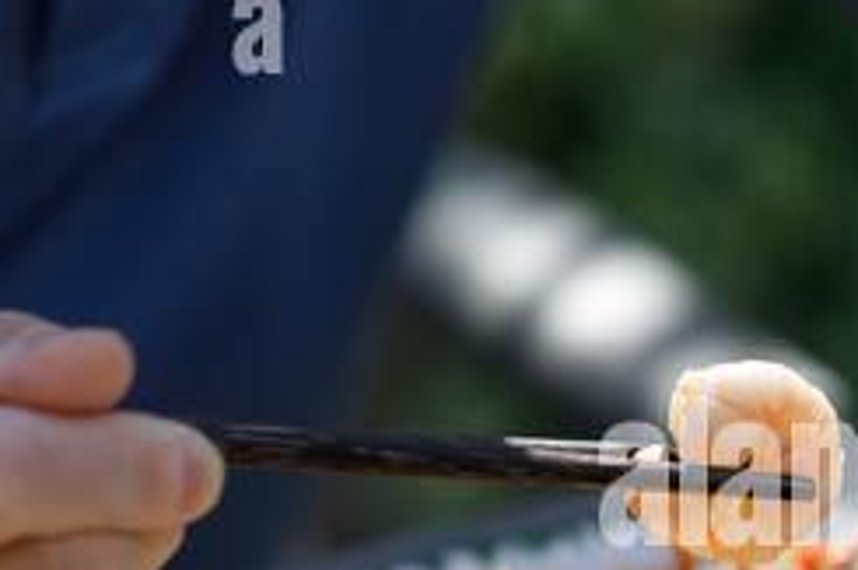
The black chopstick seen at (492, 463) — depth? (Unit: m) 0.722 meters
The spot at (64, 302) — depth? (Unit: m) 1.008 meters
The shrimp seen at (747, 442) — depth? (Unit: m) 0.751 meters
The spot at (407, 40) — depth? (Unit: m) 1.096 meters
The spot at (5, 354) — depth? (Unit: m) 0.695 meters
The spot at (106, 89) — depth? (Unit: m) 0.983 meters
